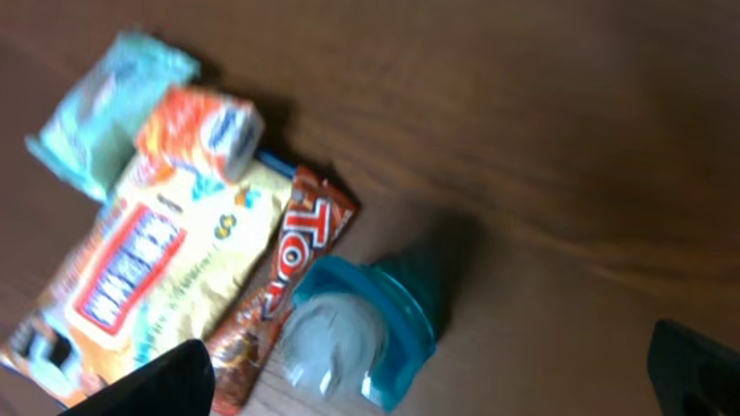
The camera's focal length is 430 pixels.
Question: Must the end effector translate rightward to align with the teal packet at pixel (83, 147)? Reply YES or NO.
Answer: NO

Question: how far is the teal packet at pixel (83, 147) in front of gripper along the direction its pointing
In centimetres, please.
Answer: 22.1 centimetres

